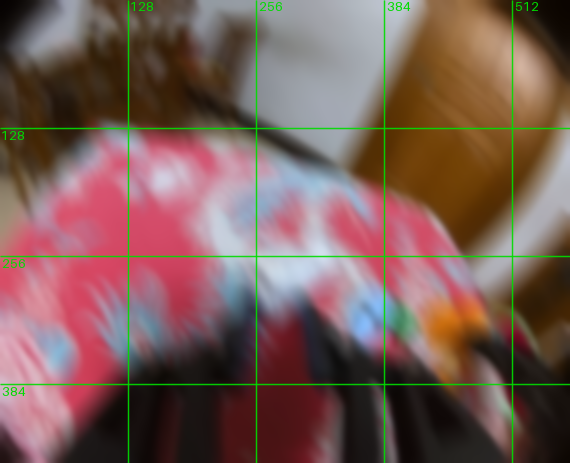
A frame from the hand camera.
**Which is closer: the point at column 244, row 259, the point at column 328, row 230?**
point at column 244, row 259

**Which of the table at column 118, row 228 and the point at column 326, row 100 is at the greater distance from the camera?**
point at column 326, row 100

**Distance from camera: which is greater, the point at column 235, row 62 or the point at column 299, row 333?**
point at column 235, row 62

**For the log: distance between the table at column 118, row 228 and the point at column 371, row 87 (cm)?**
127.5

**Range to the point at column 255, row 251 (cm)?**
16.5

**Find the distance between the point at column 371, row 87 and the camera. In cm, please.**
88.4

